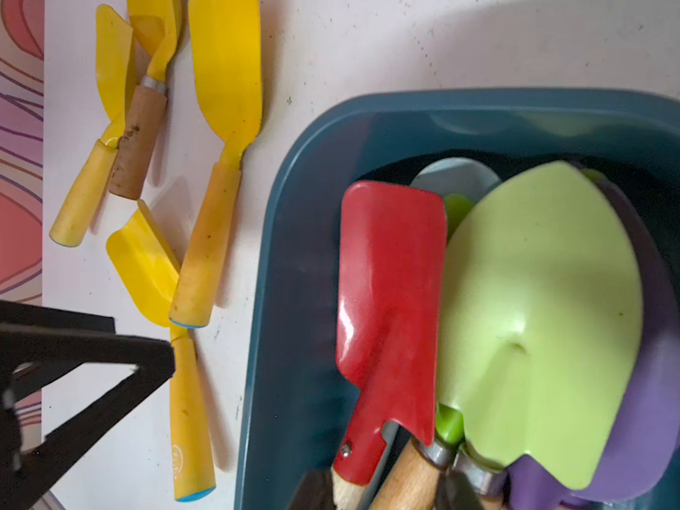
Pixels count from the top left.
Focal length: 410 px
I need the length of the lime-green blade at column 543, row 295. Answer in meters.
0.091 m
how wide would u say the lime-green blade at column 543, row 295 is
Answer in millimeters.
64 mm
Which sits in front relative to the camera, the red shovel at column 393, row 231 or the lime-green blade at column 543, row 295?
the lime-green blade
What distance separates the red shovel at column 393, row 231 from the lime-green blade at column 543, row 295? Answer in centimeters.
5.9 cm
